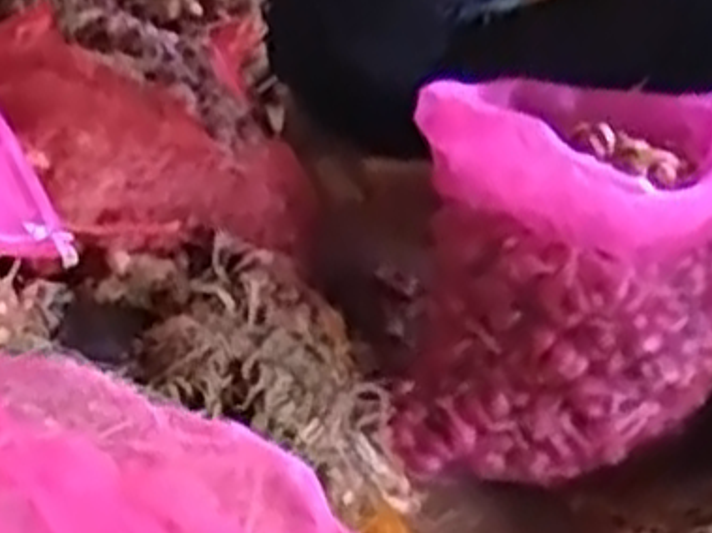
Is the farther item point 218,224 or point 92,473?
point 218,224

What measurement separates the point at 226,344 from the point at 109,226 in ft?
0.737

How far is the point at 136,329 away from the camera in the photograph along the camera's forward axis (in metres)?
1.396

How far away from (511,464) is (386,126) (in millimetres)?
495

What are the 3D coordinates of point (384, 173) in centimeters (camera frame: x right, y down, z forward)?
(3.3, -11.3, 165.2)

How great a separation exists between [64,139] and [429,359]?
0.442 meters

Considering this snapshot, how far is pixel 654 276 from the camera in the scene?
4.211 feet

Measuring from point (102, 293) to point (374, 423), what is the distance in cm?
32.2

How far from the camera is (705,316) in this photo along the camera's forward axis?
1.309m

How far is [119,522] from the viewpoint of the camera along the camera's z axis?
560 mm

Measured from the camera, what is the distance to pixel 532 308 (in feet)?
4.282

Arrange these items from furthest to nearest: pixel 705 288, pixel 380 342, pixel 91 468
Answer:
1. pixel 380 342
2. pixel 705 288
3. pixel 91 468

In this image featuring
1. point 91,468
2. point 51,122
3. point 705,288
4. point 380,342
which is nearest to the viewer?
point 91,468

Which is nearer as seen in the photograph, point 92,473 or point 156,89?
point 92,473

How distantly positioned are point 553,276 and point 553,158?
0.372ft

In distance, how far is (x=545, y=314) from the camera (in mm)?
1303

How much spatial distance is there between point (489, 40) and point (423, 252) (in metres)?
0.262

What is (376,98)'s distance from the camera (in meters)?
1.653

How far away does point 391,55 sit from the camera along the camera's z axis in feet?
5.359

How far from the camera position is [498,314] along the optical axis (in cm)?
131.3

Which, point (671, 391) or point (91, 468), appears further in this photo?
point (671, 391)

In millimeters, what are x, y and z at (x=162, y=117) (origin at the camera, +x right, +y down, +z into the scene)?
(-217, -168, 1506)

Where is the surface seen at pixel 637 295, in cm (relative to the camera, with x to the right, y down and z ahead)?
(25.9, 2.7, 128.8)
